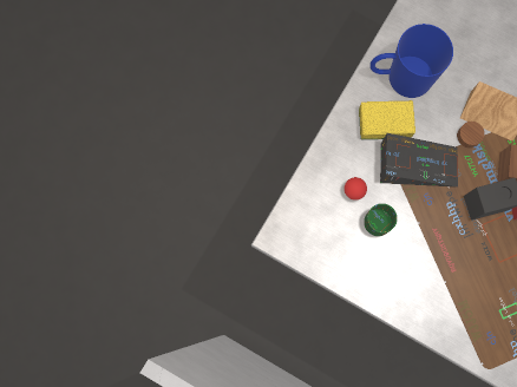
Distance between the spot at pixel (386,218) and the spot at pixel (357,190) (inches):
3.3 inches
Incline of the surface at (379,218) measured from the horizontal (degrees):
0°
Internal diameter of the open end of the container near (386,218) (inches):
2.0 inches
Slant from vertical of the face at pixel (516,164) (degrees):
90°
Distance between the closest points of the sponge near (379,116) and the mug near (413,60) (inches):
0.7 inches
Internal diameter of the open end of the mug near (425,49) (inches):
3.8 inches
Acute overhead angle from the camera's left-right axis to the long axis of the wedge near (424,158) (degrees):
3°
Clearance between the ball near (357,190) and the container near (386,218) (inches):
1.0 inches
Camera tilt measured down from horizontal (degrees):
78°
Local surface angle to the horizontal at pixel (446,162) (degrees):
24°
